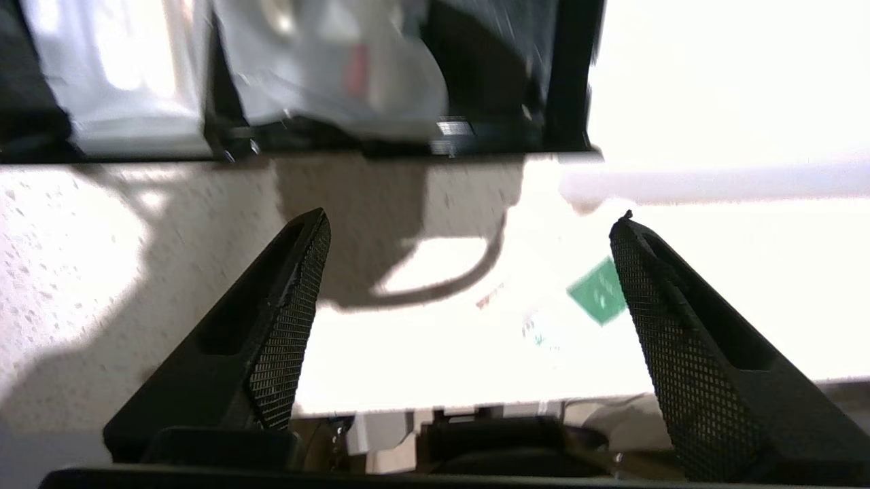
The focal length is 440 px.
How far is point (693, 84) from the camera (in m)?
0.211
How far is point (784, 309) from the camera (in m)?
0.268
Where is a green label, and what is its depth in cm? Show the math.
Position in the image: (596, 293)
Edge pixels: (588, 274), (619, 313)
Span in pixels = √((619 - 588)² + (313 - 274)²) = 50 px
Physical span ≈ 2.7 cm
Distance from the camera = focal length × physical span / span in pixels = 440 × 2.7 / 50 = 23.8 cm
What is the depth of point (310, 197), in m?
0.217
